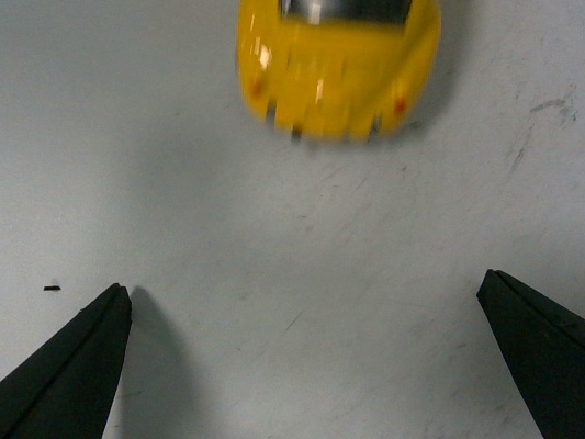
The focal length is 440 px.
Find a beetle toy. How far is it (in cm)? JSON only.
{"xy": [341, 27], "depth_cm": 8.7}
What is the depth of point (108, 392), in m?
0.089
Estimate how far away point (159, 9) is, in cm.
11.5
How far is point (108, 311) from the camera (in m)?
0.090
